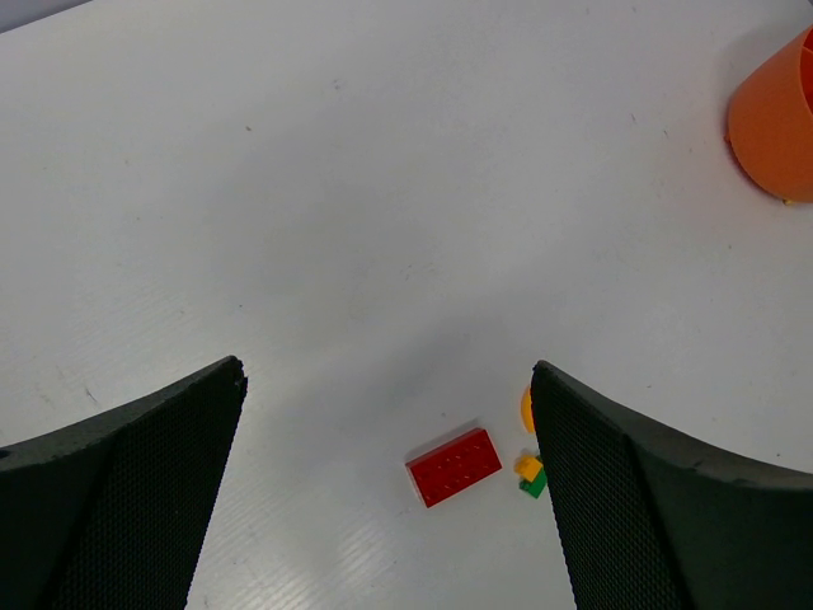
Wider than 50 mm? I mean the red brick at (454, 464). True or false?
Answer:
false
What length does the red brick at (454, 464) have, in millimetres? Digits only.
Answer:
64
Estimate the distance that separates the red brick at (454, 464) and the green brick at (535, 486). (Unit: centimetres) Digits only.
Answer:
6.8
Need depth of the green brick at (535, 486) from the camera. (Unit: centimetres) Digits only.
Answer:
37.5
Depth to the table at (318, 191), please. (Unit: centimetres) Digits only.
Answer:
39.3
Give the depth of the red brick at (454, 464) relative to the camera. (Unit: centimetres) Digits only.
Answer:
36.1
